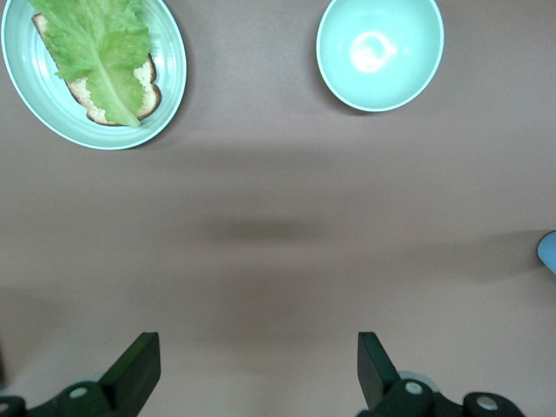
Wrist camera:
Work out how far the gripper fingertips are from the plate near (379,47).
That's about 14.5 in.
